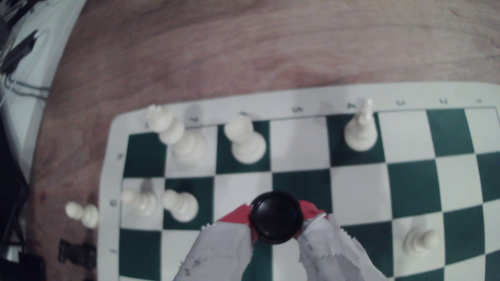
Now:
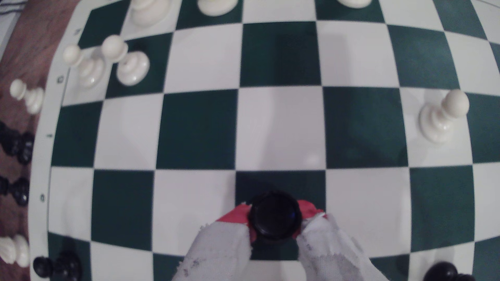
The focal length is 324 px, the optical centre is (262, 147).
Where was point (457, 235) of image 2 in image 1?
out of view
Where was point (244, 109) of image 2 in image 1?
[278, 247]
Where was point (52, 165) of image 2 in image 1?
[121, 275]
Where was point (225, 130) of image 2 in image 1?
[265, 262]
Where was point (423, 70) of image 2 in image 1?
[413, 201]
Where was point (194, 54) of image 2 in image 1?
[235, 200]
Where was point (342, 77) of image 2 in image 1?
[349, 218]
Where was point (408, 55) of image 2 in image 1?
[401, 190]
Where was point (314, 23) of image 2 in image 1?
[328, 170]
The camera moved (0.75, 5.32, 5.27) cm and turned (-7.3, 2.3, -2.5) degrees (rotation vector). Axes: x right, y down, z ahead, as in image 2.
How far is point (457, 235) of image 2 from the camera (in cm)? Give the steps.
Match in image 1: out of view, so can't triangulate
Estimated depth ≈ 11.4 cm
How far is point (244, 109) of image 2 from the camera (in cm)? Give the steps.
Match in image 1: (278, 247)
Lens distortion: too large to triangulate
Estimated depth ≈ 14.1 cm
